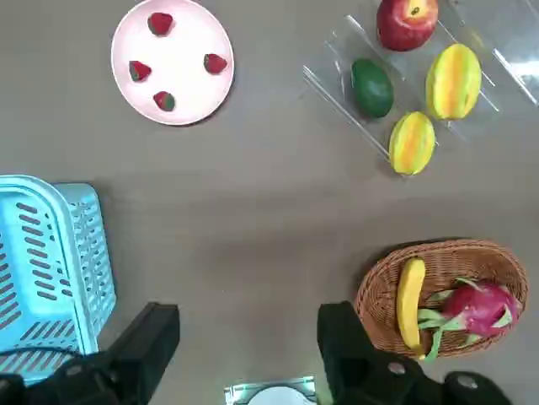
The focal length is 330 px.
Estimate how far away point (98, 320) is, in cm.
54.4
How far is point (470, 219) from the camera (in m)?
0.655
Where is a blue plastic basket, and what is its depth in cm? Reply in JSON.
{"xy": [56, 284], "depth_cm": 62.0}
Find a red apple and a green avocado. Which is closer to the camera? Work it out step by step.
Red apple: at (407, 21), depth: about 41.4 cm
Green avocado: at (371, 84), depth: about 50.5 cm
Depths: 41.4 < 50.5
Answer: red apple
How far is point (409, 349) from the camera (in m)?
0.650
